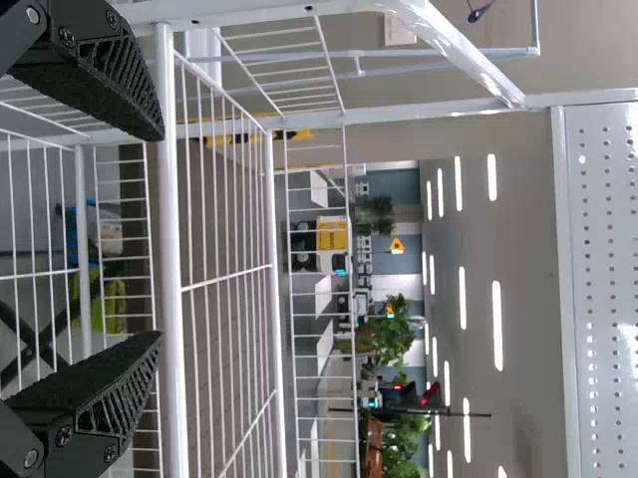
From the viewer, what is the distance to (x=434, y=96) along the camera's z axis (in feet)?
4.778

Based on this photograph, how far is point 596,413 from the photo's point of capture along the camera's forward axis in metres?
0.448

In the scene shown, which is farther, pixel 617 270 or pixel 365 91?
pixel 365 91

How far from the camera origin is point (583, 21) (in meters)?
1.369

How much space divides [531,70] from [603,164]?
116.8cm

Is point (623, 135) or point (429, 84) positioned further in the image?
point (429, 84)

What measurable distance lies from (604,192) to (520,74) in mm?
1169

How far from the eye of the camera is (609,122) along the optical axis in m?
0.445

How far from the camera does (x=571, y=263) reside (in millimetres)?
451

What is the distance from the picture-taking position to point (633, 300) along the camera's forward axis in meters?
0.443

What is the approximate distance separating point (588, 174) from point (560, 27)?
4.184 ft

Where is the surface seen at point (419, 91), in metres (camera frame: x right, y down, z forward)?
(0.379, -0.543, 1.466)

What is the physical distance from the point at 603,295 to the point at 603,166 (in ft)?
0.487

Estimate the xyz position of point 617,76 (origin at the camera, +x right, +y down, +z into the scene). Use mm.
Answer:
(1041, -554, 1348)

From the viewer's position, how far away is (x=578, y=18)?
1.371 metres

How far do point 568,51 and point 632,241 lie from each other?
126.1 centimetres

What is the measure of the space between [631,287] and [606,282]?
0.027m

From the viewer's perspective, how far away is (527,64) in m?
1.400

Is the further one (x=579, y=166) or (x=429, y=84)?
(x=429, y=84)

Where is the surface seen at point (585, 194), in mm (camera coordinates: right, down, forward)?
(310, -47, 449)

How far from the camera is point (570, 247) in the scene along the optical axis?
45.1cm
